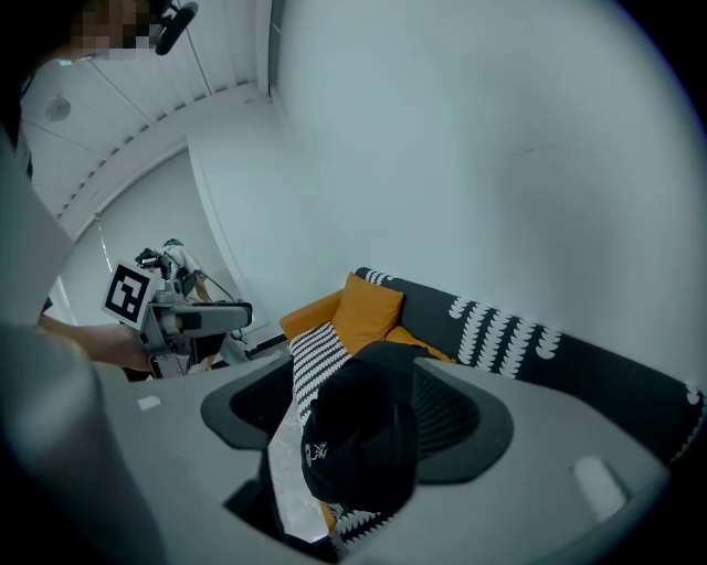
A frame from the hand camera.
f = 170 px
From where the picture was taken, the spot at (288, 177) is about 1.45 meters away.
From where the picture was taken, the spot at (383, 134) is about 0.47 meters away.
From where the picture was taken, the spot at (366, 272) is about 1.03 meters away.
From where the picture was taken, the spot at (407, 153) is about 0.44 meters away.
From where the picture was taken, the spot at (302, 347) is about 0.94 meters away.
